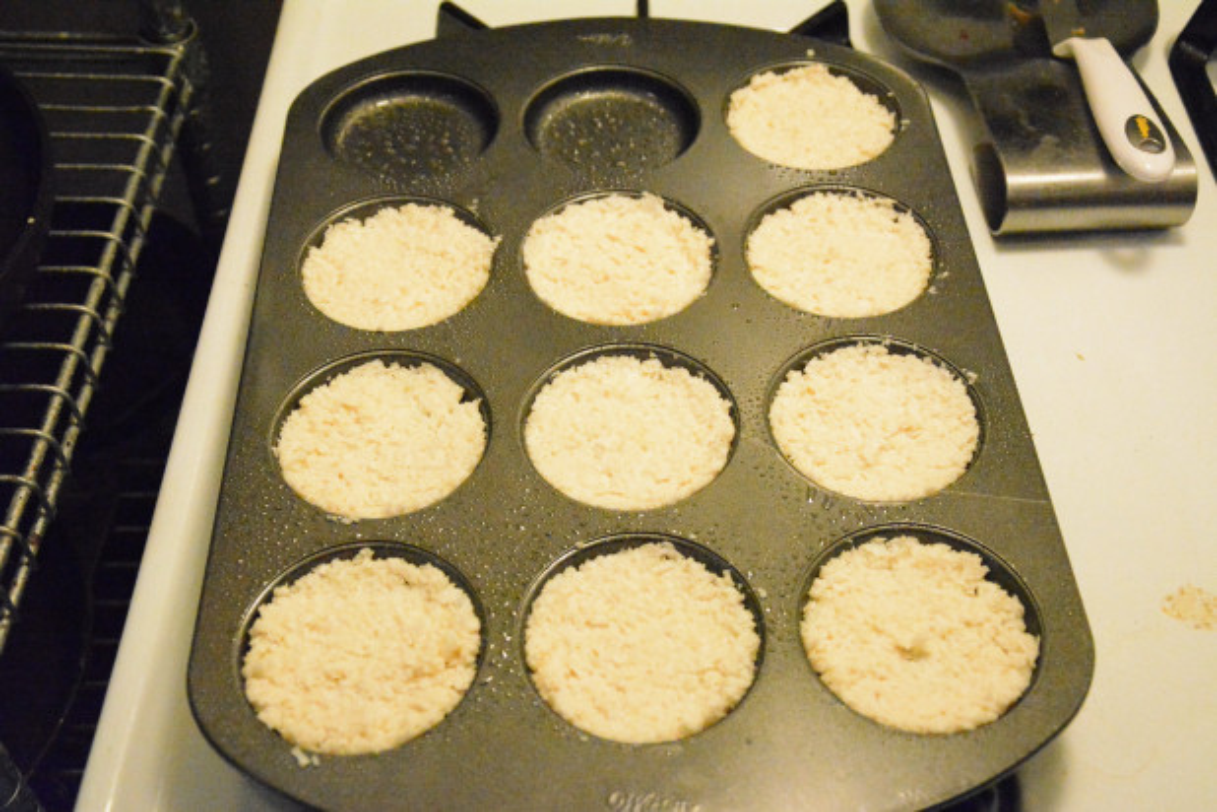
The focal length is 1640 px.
Operator: how wide the white utensil handle at 1121,109 is, in inches?
Robot: 1.0 inches
Operator: Estimate depth: the white utensil handle at 1121,109. Report lengths in inches.
Robot: 29.3 inches
